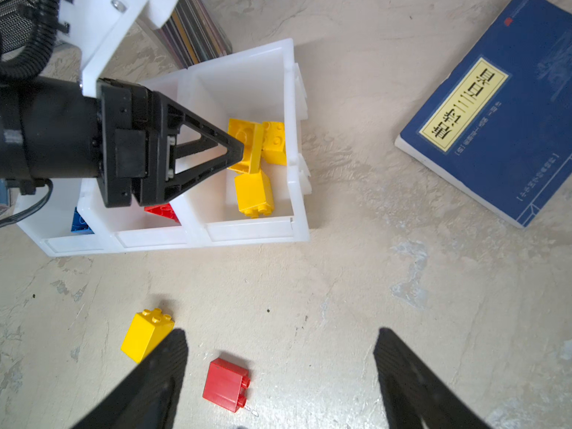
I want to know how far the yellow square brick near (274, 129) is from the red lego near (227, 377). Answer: 244mm
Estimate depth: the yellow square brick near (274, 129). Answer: 271mm
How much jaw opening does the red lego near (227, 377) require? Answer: 42mm
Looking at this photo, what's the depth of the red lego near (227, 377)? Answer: 250mm
